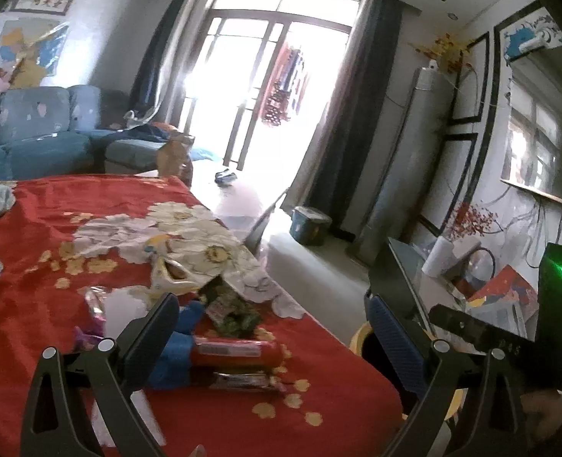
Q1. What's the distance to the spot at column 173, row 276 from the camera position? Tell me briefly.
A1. Depth: 268 millimeters.

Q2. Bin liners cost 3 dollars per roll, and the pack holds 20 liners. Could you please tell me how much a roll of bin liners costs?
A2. A roll of bin liners costs 3 dollars.

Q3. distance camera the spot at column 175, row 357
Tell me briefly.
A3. 143 millimeters from the camera.

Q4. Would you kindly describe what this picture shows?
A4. A black gripper reaches over a patterned tablecloth scattered with wrappers and packets, in a room with a blue sofa, dark curtains and a bright glass door.

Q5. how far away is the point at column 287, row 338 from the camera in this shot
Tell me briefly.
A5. 252 millimeters from the camera.

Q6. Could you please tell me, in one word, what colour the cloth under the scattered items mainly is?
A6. Red

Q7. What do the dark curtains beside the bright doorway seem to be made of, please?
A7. Fabric

